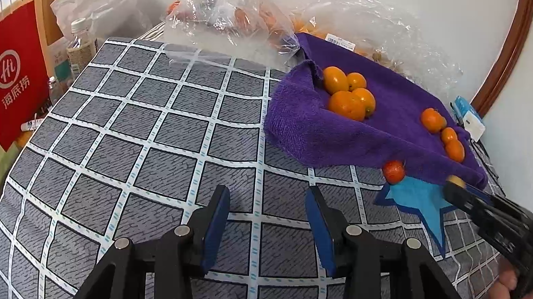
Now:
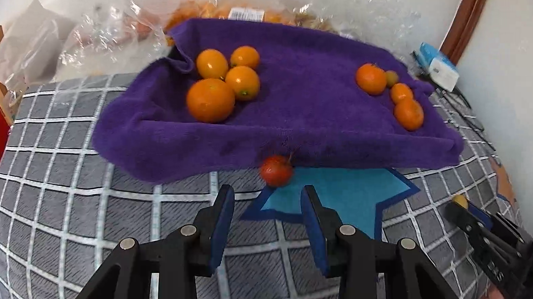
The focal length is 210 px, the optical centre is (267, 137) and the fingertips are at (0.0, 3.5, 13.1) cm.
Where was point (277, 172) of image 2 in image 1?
[400, 171]
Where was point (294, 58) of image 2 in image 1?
[378, 91]
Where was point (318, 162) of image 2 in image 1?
[413, 172]
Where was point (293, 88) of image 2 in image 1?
[384, 115]
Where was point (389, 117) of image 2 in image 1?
[442, 152]
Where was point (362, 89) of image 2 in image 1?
[425, 127]
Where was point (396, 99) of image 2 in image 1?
[446, 139]
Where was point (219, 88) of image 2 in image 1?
[358, 101]
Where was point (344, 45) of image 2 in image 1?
[410, 89]
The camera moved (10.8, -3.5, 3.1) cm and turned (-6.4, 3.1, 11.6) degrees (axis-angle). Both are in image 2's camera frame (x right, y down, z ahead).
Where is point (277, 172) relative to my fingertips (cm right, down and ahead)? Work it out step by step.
Same point in image 1: (400, 171)
Lens distortion: too large to triangulate
Depth ≈ 14.0 cm
Right of the camera = (x − centre x) × depth / focal length = (277 − 267) × 14.0 / 210 = 0.7 cm
Down from the camera = (y − centre y) × depth / focal length = (172 − 137) × 14.0 / 210 = 2.3 cm
Offset = (right, down, depth) − fingertips = (0.7, 2.3, 14.0) − (0.0, 3.5, 13.1) = (0.7, -1.2, 0.9) cm
Would closing now pinch that exact spot? maybe
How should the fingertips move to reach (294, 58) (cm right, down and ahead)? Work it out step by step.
Same point in image 1: (378, 91)
Lens distortion: too large to triangulate
Depth ≈ 26.8 cm
Right of the camera ≈ 3.6 cm
Down from the camera ≈ -10.7 cm
Offset = (right, down, depth) − fingertips = (3.6, -10.7, 26.8) − (0.0, 3.5, 13.1) = (3.6, -14.2, 13.7) cm
Would closing now pinch that exact spot? no
